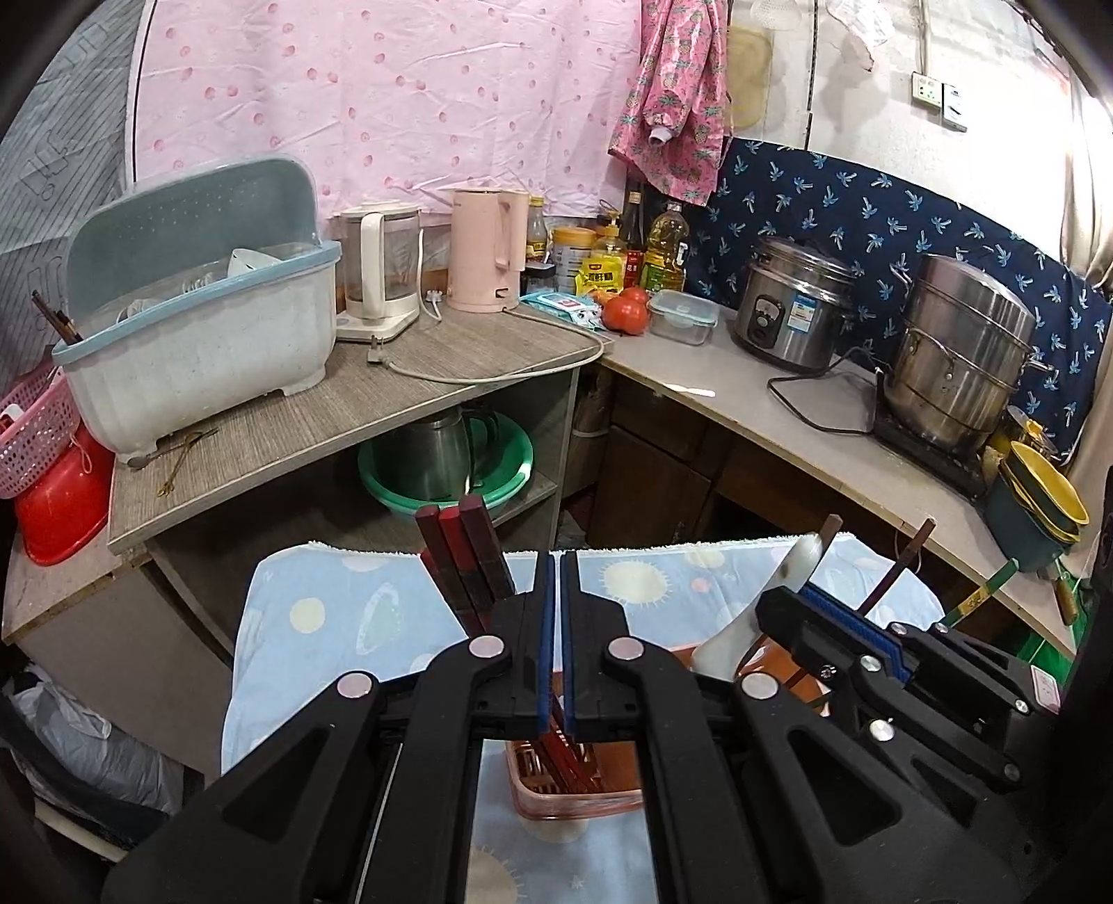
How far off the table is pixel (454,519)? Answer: 217 millimetres
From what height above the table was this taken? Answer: 309 millimetres
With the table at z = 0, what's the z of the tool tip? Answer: 203 millimetres
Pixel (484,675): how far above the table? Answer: 232 millimetres
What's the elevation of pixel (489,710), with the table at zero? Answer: 233 millimetres
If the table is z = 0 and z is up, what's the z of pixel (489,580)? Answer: 195 millimetres
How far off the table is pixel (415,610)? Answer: 0 millimetres
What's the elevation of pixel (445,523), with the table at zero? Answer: 216 millimetres
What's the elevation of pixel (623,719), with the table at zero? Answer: 235 millimetres
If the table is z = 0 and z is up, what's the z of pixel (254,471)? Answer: 45 millimetres
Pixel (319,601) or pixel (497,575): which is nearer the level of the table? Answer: pixel (319,601)
